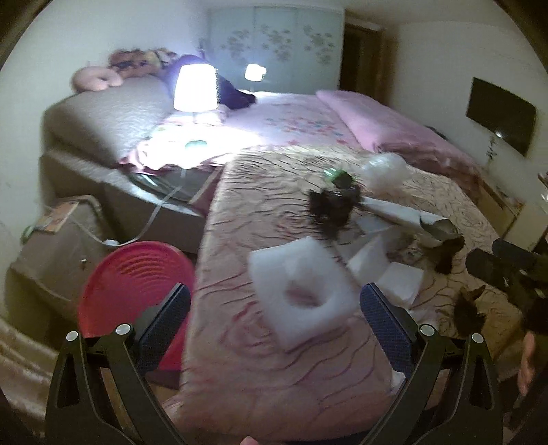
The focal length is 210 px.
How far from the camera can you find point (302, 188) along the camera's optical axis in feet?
1.058

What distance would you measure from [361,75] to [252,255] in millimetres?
4458

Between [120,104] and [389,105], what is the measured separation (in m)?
3.830

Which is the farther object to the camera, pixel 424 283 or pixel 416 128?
pixel 416 128

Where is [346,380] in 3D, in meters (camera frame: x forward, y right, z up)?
(0.133, 0.059, -0.124)

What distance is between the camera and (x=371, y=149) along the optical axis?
0.768 meters

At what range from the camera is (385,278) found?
0.193 meters

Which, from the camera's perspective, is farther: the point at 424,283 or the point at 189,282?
the point at 189,282

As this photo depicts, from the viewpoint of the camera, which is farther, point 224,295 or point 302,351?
point 224,295

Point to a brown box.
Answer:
[58, 253]

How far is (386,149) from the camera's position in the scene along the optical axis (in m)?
0.726

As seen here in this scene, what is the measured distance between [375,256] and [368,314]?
121mm

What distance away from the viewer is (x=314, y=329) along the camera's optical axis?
0.142 m

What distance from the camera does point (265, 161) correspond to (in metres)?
0.379

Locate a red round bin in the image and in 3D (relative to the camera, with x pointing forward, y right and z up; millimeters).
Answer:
(137, 291), at (327, -257, -119)

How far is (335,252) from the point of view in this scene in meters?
0.233

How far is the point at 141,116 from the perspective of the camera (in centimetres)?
84.4

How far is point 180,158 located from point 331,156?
1.985ft

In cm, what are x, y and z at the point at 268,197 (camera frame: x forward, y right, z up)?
(29.8, -0.8, 4.4)
